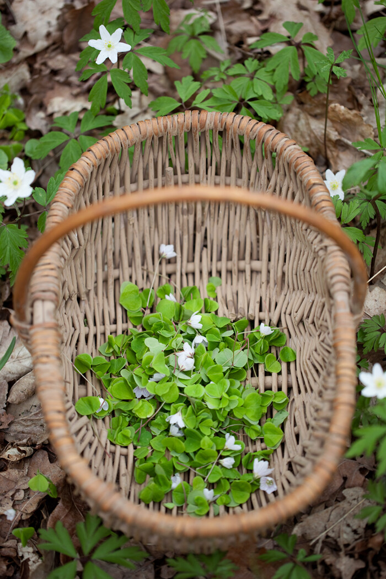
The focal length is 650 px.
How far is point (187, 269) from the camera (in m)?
0.646
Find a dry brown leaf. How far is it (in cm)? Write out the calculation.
Location: (336, 134)
Edge pixels: (281, 118), (373, 137)
Apparent span = √((373 - 281)² + (137 - 118)²) = 94 px
True span ≈ 10.1 cm
Depth = focal length · true span / apparent span = 650 · 10.1 / 94 = 69.8 cm
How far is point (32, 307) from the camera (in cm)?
47.7
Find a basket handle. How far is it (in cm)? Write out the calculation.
Location: (189, 197)
Edge pixels: (27, 252), (337, 226)
Apparent span = √((337 - 27)² + (252 - 226)²) = 311 px
True span ≈ 20.8 cm
Depth = focal length · true span / apparent span = 650 · 20.8 / 311 = 43.5 cm
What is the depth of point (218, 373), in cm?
56.2
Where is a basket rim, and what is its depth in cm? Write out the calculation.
Location: (51, 337)
Edge pixels: (187, 111), (192, 536)
Apparent span = √((192 - 187)² + (536 - 111)²) = 425 px
True span ≈ 29.8 cm
Depth = focal length · true span / apparent span = 650 · 29.8 / 425 = 45.6 cm
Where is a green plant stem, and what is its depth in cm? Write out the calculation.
Location: (327, 109)
Edge pixels: (326, 160), (331, 64)
Apparent span = √((331 - 326)² + (160 - 64)²) = 96 px
True span ≈ 9.3 cm
Depth = focal length · true span / apparent span = 650 · 9.3 / 96 = 63.0 cm
